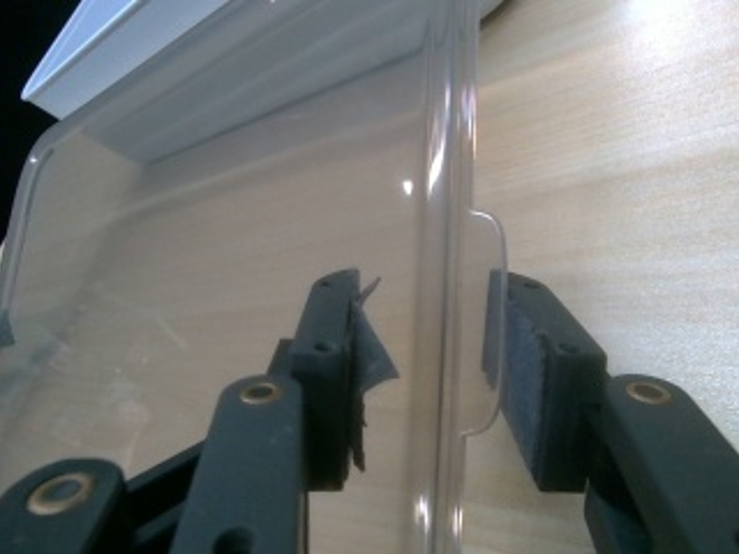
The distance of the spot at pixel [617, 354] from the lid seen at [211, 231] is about 200 mm.
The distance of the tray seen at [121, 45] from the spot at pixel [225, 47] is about 46 mm.
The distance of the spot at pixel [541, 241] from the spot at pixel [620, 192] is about 24 mm.
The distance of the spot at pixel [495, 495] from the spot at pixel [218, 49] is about 211 mm.
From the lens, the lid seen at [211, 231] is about 256 mm away.
